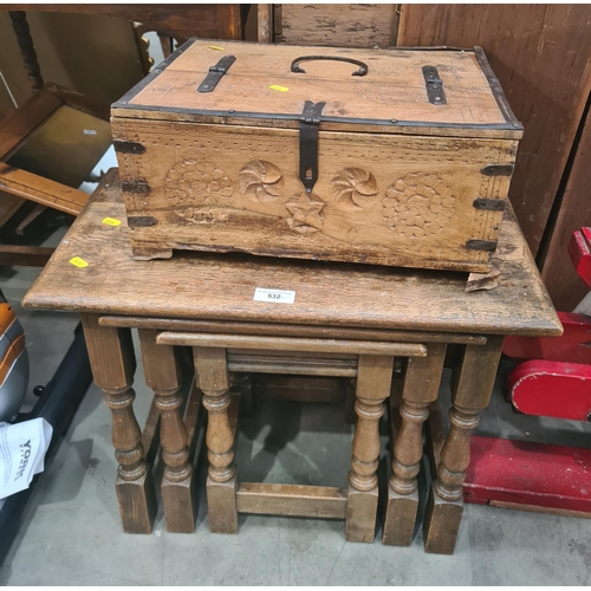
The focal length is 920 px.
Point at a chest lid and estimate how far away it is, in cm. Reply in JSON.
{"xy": [329, 83], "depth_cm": 99.4}
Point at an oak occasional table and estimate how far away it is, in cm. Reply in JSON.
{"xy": [317, 345], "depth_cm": 96.6}
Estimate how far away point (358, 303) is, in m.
0.947
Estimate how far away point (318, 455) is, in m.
1.296
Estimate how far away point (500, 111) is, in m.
0.919
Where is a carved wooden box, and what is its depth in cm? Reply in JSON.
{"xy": [318, 155], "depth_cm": 92.2}
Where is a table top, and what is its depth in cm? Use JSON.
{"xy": [303, 278], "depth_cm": 98.5}
